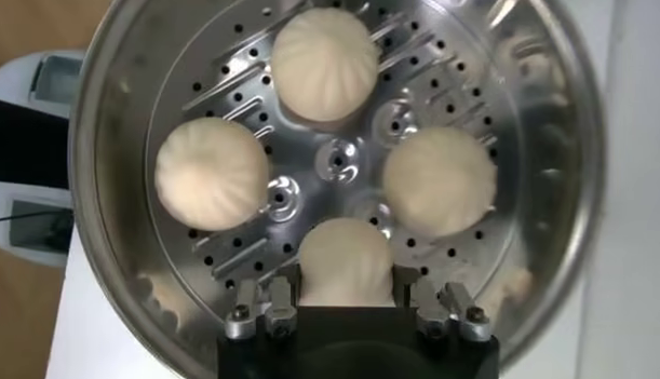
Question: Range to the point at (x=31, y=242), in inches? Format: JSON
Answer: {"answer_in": 36.5}

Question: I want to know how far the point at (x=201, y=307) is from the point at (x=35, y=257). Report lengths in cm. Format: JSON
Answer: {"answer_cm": 97.3}

